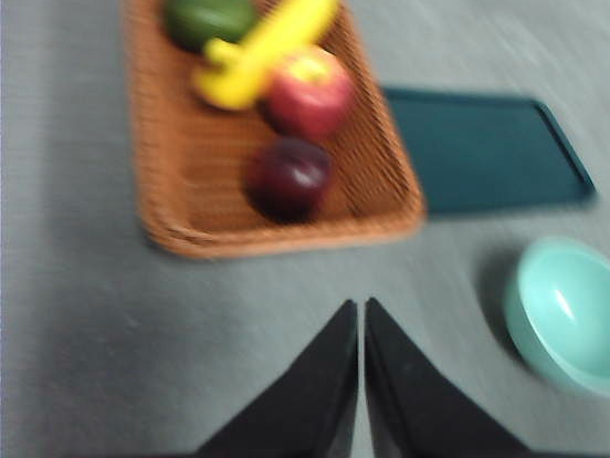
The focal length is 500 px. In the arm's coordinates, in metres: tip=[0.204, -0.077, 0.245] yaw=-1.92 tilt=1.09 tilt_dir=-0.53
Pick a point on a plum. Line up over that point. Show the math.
Plum: pixel (288, 176)
Going straight down, the gripper lands: below the image
Offset right in the image ≈ -0.002 m
Offset up in the image ≈ 0.179 m
Image right, in the arm's axes = (cos(yaw), sin(yaw)) = (cos(-1.92), sin(-1.92)) = (-0.342, -0.940)
Image up, in the arm's axes = (-sin(yaw), cos(yaw)) = (0.940, -0.342)
Move = offset right × image right + offset up × image up = -0.002 × (-0.342, -0.940) + 0.179 × (0.940, -0.342) = (0.169, -0.059) m
Target = tip + move = (0.204, -0.077) + (0.169, -0.059) = (0.373, -0.136) m
Length of the move = √(0.169² + (-0.059)²) = 0.179 m
Lined up before moving (within 0.02 m)? 0.179 ≥ 0.02, so no
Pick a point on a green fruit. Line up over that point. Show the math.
Green fruit: pixel (207, 14)
Going straight down, the gripper lands: below the image
Offset right in the image ≈ -0.087 m
Offset up in the image ≈ 0.333 m
Image right, in the arm's axes = (cos(yaw), sin(yaw)) = (cos(-1.92), sin(-1.92)) = (-0.342, -0.940)
Image up, in the arm's axes = (-sin(yaw), cos(yaw)) = (0.940, -0.342)
Move = offset right × image right + offset up × image up = -0.087 × (-0.342, -0.940) + 0.333 × (0.940, -0.342) = (0.343, -0.032) m
Target = tip + move = (0.204, -0.077) + (0.343, -0.032) = (0.547, -0.109) m
Length of the move = √(0.343² + (-0.032)²) = 0.344 m
Lined up before moving (within 0.02 m)? 0.344 ≥ 0.02, so no
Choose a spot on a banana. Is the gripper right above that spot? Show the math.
Banana: pixel (264, 43)
Going straight down, the gripper lands: below the image
Offset right in the image ≈ -0.037 m
Offset up in the image ≈ 0.314 m
Image right, in the arm's axes = (cos(yaw), sin(yaw)) = (cos(-1.92), sin(-1.92)) = (-0.342, -0.940)
Image up, in the arm's axes = (-sin(yaw), cos(yaw)) = (0.940, -0.342)
Move = offset right × image right + offset up × image up = -0.037 × (-0.342, -0.940) + 0.314 × (0.940, -0.342) = (0.308, -0.073) m
Target = tip + move = (0.204, -0.077) + (0.308, -0.073) = (0.512, -0.150) m
Length of the move = √(0.308² + (-0.073)²) = 0.317 m
Lined up (within 0.02 m)? 0.317 ≥ 0.02, so no
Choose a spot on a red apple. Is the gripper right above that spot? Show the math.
Red apple: pixel (311, 92)
Going straight down, the gripper lands: below the image
Offset right in the image ≈ 0.005 m
Offset up in the image ≈ 0.255 m
Image right, in the arm's axes = (cos(yaw), sin(yaw)) = (cos(-1.92), sin(-1.92)) = (-0.342, -0.940)
Image up, in the arm's axes = (-sin(yaw), cos(yaw)) = (0.940, -0.342)
Move = offset right × image right + offset up × image up = 0.005 × (-0.342, -0.940) + 0.255 × (0.940, -0.342) = (0.238, -0.092) m
Target = tip + move = (0.204, -0.077) + (0.238, -0.092) = (0.442, -0.169) m
Length of the move = √(0.238² + (-0.092)²) = 0.255 m
Lined up (within 0.02 m)? 0.255 ≥ 0.02, so no
